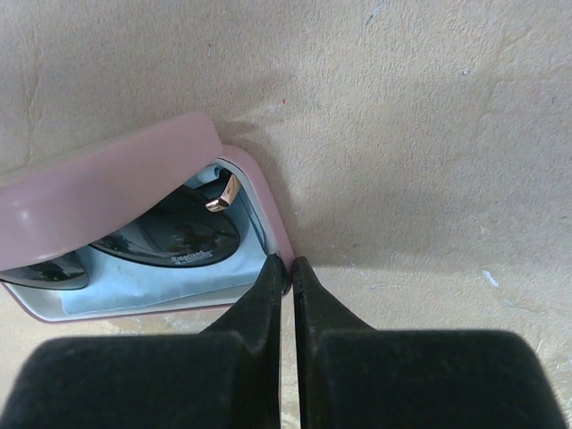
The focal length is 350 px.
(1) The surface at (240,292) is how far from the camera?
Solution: 6.3 in
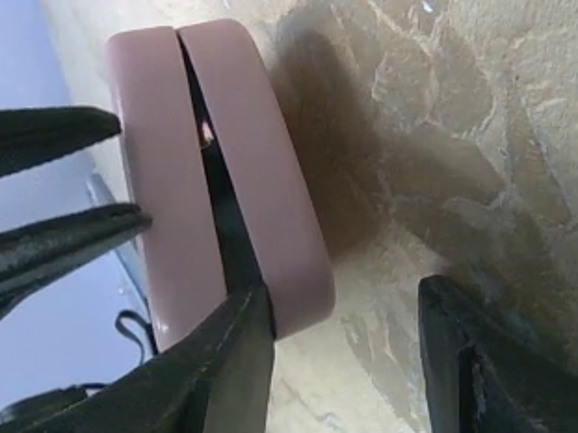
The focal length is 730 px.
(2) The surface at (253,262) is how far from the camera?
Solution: 5.6 in
